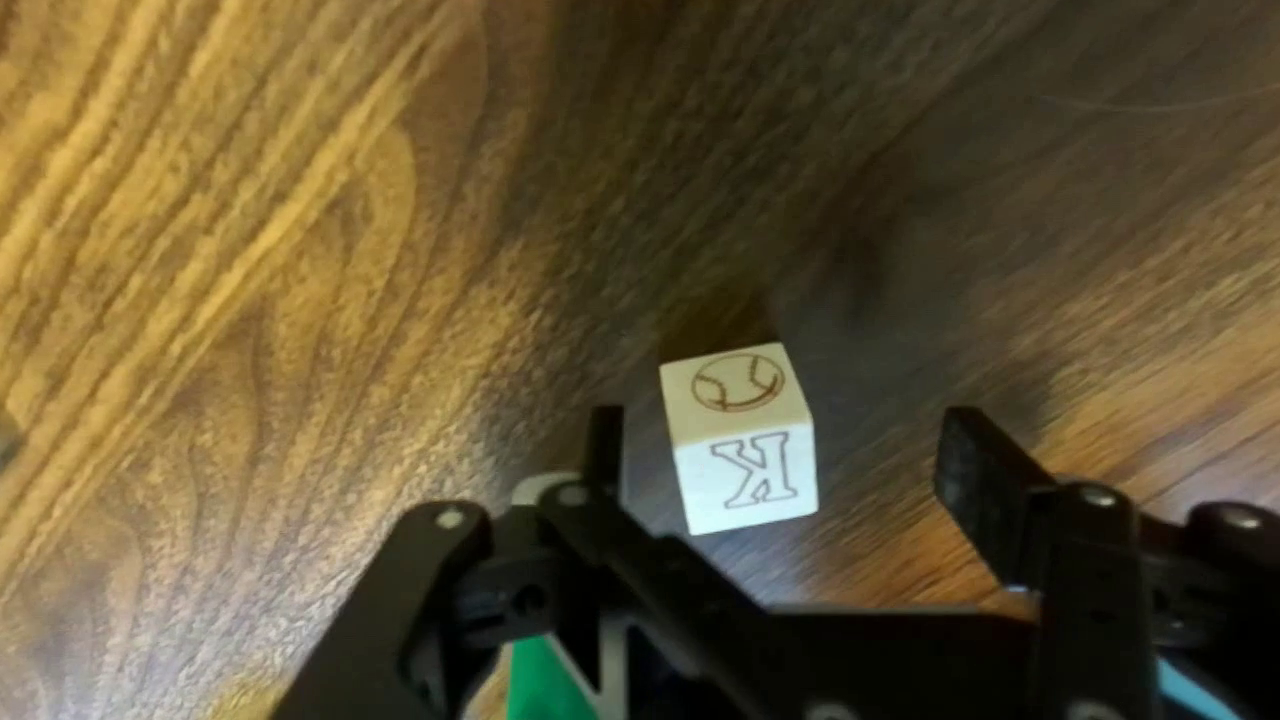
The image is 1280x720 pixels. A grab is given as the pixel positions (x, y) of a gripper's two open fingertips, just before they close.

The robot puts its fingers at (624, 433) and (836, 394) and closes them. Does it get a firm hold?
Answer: Yes

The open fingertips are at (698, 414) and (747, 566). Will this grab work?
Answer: No

